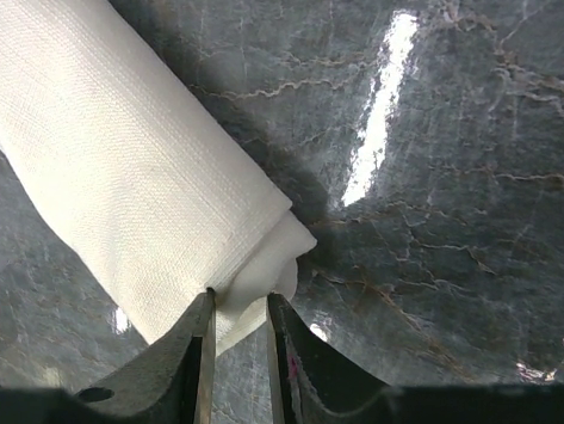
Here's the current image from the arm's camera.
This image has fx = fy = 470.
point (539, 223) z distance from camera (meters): 0.108
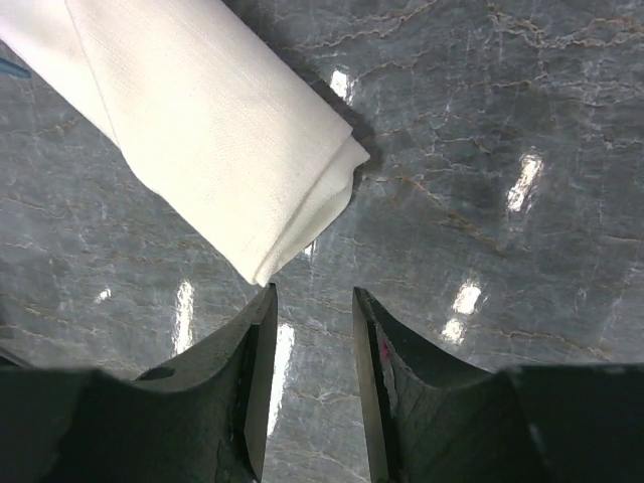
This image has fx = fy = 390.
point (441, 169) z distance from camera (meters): 0.160
